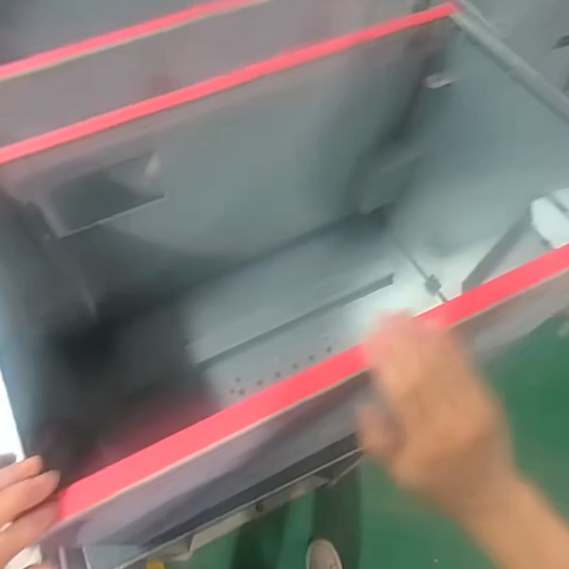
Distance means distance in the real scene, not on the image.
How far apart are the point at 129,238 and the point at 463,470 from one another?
430 mm

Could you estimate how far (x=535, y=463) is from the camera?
4.588 ft

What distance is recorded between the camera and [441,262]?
0.735 m

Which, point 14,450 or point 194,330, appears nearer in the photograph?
point 14,450

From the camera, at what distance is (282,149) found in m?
0.567

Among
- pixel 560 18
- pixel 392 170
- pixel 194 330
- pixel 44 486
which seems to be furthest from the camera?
pixel 560 18

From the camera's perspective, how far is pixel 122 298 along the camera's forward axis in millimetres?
538

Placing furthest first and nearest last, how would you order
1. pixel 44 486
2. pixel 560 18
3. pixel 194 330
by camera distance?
1. pixel 560 18
2. pixel 194 330
3. pixel 44 486

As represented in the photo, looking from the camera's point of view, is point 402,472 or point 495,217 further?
point 495,217

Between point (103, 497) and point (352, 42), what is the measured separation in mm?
490

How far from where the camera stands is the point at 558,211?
483mm

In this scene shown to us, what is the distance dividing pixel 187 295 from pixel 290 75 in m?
0.291

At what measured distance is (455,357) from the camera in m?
0.292

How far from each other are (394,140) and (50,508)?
589 mm

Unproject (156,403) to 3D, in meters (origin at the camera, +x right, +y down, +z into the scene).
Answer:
(-0.173, 0.161, 0.562)

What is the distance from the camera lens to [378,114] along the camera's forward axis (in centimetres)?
59.0

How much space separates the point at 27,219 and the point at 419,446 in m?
0.395

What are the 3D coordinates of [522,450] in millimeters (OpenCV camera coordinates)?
(733, 531, 1426)

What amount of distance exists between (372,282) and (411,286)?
0.070m

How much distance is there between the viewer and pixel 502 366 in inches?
57.27

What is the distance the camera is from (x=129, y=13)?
0.796 meters

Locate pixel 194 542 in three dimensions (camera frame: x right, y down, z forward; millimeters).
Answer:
(-221, 626, 990)

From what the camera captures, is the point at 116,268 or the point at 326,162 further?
the point at 326,162
